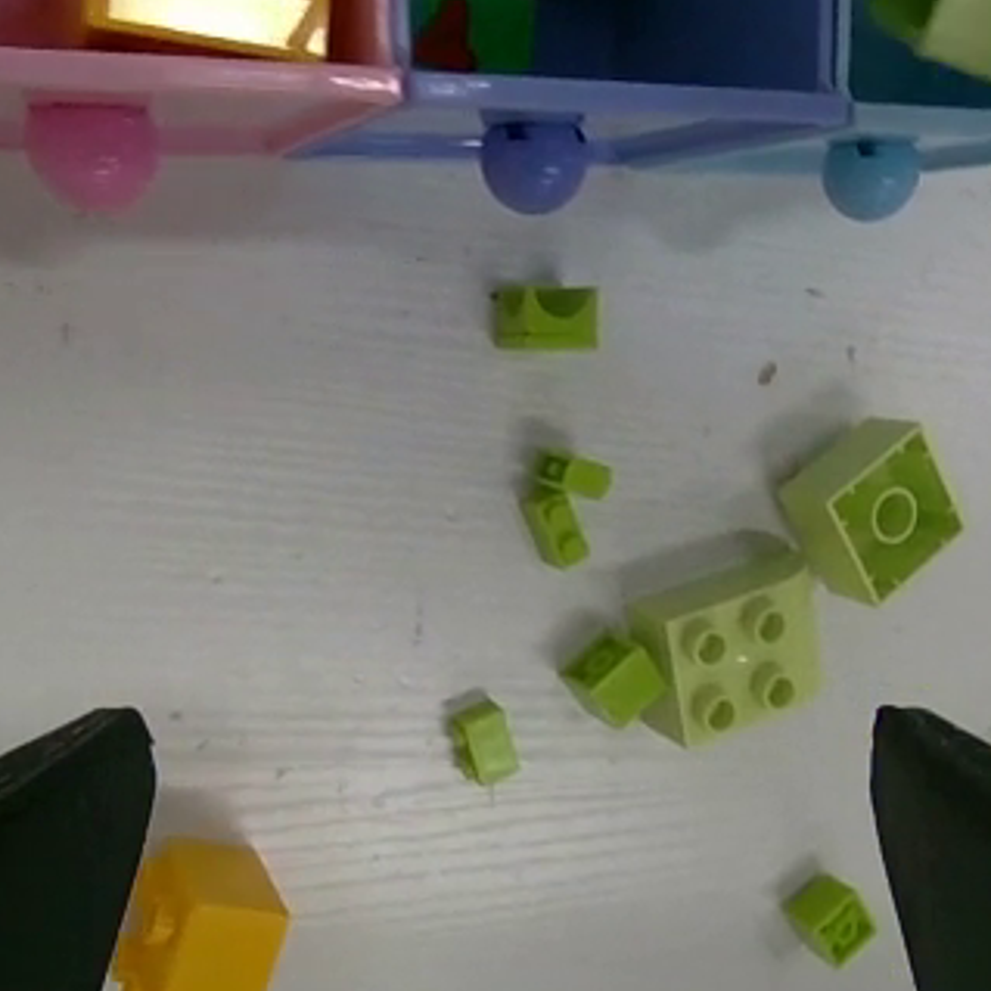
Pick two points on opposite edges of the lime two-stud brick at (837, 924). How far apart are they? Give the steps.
True span ≈ 2.2 cm
Edge pixels: (802, 889), (861, 948)
Span in the image = √((861 - 802)² + (948 - 889)²) = 83 px
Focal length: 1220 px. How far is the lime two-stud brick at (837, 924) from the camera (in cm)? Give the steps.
Depth = focal length × true span / span in the image = 1220 × 2.2 / 83 = 32.3 cm
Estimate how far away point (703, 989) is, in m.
0.32
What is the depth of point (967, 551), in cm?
32.4
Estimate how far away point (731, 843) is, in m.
0.31
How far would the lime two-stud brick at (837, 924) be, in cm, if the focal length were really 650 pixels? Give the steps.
Depth = focal length × true span / span in the image = 650 × 2.2 / 83 = 17.2 cm
